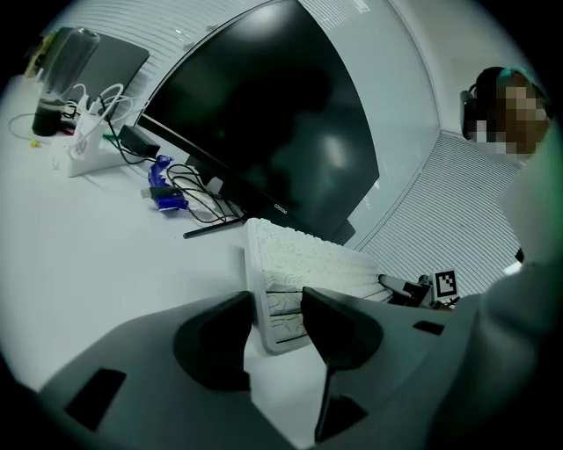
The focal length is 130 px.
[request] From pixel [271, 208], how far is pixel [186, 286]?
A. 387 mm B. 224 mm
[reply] B
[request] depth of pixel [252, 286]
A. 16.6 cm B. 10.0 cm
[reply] B
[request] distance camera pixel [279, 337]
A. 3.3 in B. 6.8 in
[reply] A
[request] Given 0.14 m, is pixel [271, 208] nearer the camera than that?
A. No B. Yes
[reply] A
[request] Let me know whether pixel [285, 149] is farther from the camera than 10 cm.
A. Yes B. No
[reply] A
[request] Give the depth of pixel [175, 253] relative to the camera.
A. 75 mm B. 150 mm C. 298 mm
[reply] B
